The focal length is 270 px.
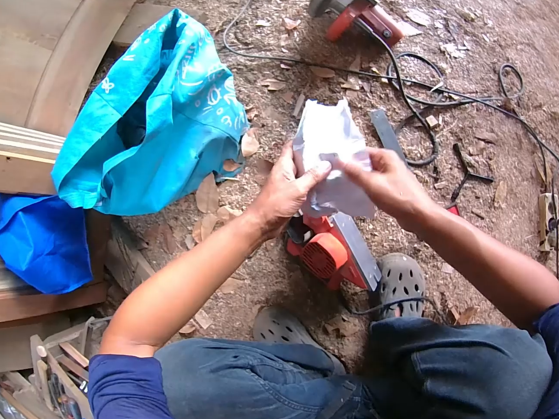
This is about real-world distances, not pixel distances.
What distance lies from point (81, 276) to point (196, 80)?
54.4 centimetres

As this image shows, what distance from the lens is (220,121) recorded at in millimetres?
524

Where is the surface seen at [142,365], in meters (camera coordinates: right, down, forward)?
(-0.143, 0.159, 0.213)

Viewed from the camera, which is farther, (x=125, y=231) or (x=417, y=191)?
(x=125, y=231)

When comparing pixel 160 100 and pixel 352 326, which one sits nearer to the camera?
pixel 160 100

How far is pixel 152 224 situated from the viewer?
26.04 inches

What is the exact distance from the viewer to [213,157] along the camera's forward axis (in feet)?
1.864

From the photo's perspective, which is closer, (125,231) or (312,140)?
(312,140)

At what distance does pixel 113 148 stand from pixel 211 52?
36.6cm

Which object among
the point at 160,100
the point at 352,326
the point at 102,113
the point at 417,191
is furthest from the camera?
the point at 352,326

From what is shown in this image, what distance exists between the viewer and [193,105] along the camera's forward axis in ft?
1.642

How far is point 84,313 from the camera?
2.090 ft

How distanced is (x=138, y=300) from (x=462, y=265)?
15.50 inches

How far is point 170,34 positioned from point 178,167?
13.20 inches

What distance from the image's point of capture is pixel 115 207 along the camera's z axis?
41.6 cm

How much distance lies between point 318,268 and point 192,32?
522mm

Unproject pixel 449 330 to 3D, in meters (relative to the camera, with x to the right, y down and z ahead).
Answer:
(0.218, 0.157, 0.268)

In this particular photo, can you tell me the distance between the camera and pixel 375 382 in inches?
16.36

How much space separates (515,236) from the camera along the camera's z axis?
497mm

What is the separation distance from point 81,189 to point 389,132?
0.650 meters

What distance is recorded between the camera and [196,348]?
0.278m

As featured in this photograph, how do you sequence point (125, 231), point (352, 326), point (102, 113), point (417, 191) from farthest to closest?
point (125, 231) > point (352, 326) > point (102, 113) > point (417, 191)

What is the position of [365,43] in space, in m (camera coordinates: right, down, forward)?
(0.233, -0.464, 0.611)
